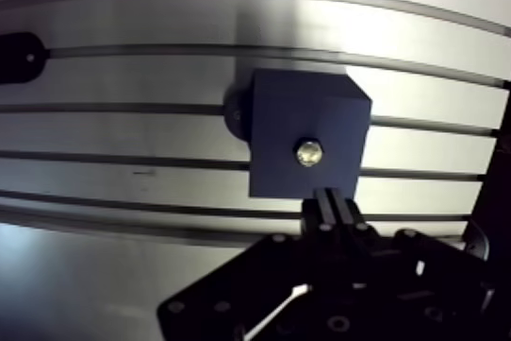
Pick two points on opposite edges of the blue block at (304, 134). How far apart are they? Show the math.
Actual size ≈ 7.3 cm
Opposite edges: (251, 132), (365, 137)
Size in pixels = √((365 − 251)² + (137 − 132)²) = 114 px
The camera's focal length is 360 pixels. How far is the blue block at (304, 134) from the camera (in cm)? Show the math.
Depth = focal length × actual size ÷ size in pixels = 360 × 7.3 ÷ 114 = 23.1 cm
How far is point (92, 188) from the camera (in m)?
0.325
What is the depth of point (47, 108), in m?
0.291
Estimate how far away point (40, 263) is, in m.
0.357
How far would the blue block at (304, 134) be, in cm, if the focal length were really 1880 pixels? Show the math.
Depth = focal length × actual size ÷ size in pixels = 1880 × 7.3 ÷ 114 = 120.4 cm
